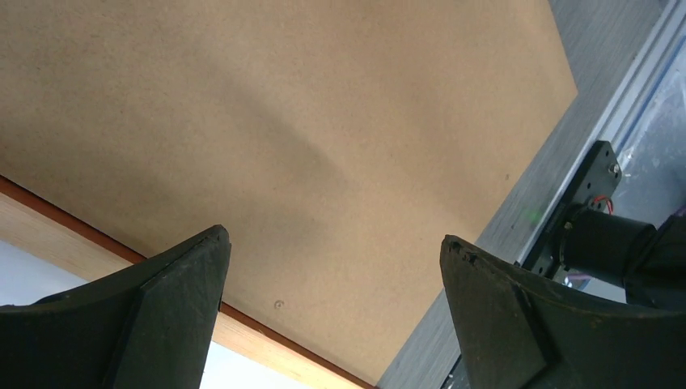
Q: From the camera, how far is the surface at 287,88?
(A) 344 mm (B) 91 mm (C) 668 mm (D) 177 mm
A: D
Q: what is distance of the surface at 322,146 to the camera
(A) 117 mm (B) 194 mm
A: B
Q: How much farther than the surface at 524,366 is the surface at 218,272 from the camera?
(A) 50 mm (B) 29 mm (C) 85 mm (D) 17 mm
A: A
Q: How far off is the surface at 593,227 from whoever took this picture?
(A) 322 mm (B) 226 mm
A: A
